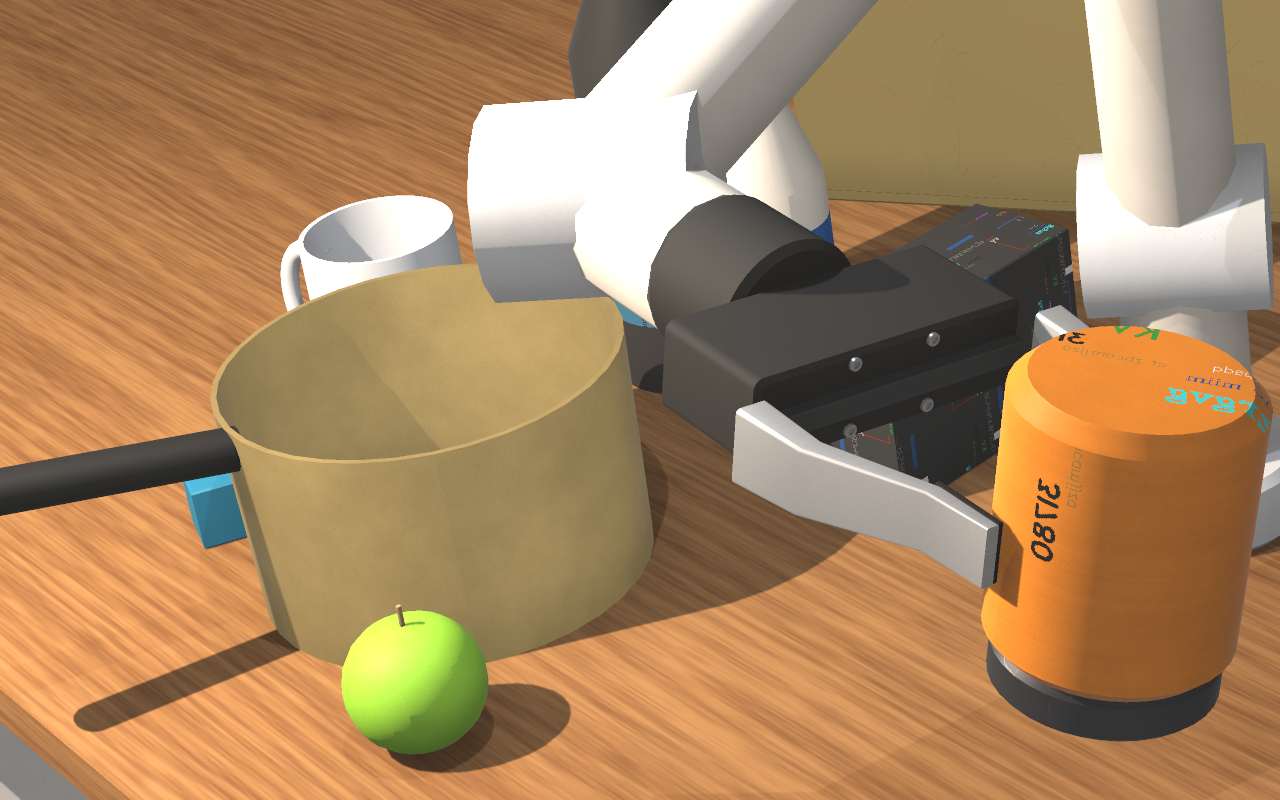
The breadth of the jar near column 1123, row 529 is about 0.08 meters.
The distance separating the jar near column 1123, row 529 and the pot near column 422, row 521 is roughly 0.56 meters.
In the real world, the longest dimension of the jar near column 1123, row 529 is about 0.13 meters.
